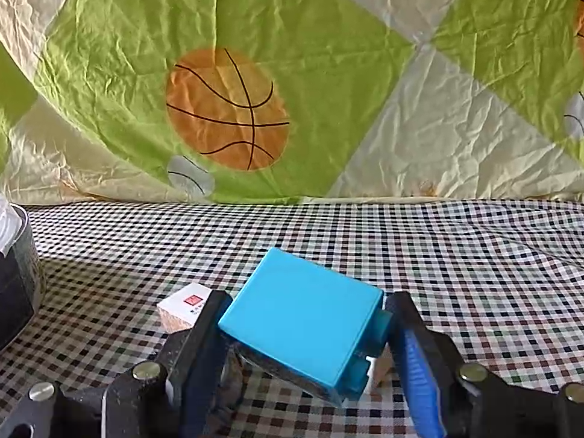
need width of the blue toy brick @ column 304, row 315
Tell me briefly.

Maybe 4.0 cm.

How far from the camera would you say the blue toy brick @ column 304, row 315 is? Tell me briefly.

Somewhere near 9.7 cm.

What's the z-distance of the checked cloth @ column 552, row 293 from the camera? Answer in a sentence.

It's roughly 27.7 cm from the lens.

